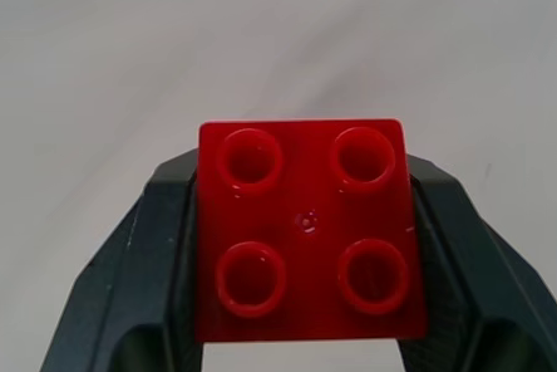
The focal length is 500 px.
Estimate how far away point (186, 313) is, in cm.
6.4
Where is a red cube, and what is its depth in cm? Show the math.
Location: (309, 255)
Endpoints: (307, 120), (311, 338)
Apparent size = √((311 − 307)² + (338 − 120)²) = 218 px
True size ≈ 3.1 cm
Depth = focal length × true size / apparent size = 500 × 3.1 / 218 = 7.1 cm
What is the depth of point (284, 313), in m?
0.069
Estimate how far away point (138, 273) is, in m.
0.062
